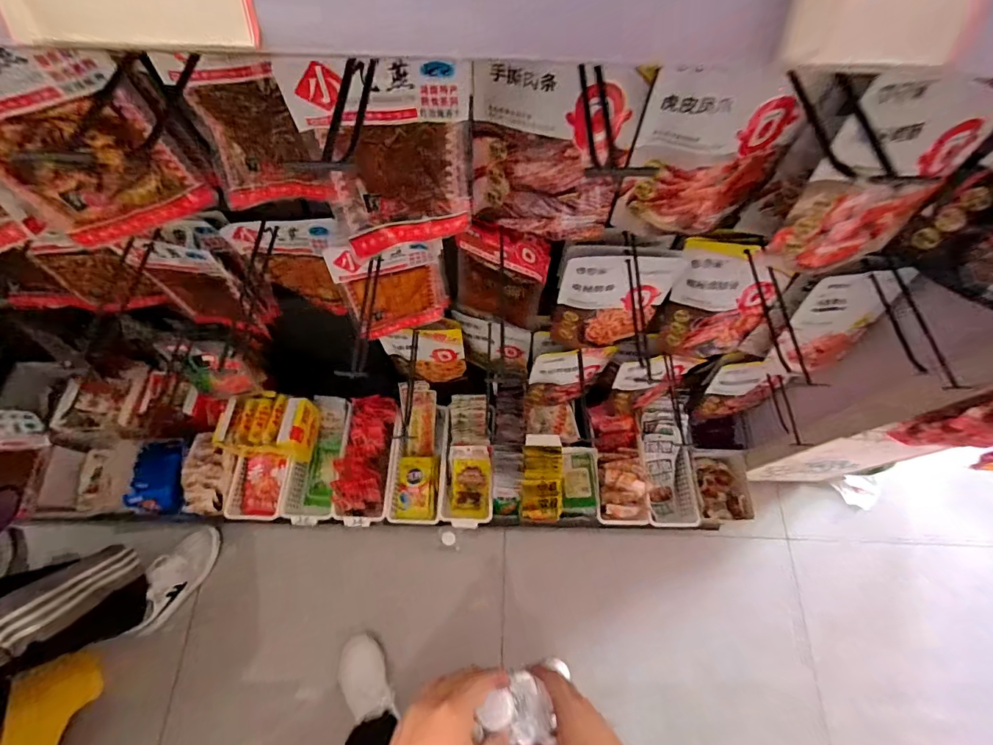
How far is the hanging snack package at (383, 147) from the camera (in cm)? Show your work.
Edges: (363, 58), (363, 260)
Real size ≈ 19.7 cm
Apparent size = 260 − 58 = 202 px
Focal length ≈ 450 px
Distance from the camera = focal length × real size ÷ apparent size = 450 × 19.7 ÷ 202 = 43.9 cm
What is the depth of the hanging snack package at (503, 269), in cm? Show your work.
Edges: (502, 227), (502, 319)
Real size ≈ 15.4 cm
Apparent size = 319 − 227 = 92 px
Distance from the camera = focal length × real size ÷ apparent size = 450 × 15.4 ÷ 92 = 75.3 cm
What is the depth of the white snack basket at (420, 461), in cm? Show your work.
Edges: (423, 382), (412, 523)
Real size ≈ 35.7 cm
Apparent size = √((423 − 412)² + (523 − 382)²) = 141 px
Distance from the camera = focal length × real size ÷ apparent size = 450 × 35.7 ÷ 141 = 113.9 cm
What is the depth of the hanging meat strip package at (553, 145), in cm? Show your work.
Edges: (471, 77), (652, 77)
Real size ≈ 20.1 cm
Apparent size = 652 − 471 = 181 px
Distance from the camera = focal length × real size ÷ apparent size = 450 × 20.1 ÷ 181 = 50.0 cm
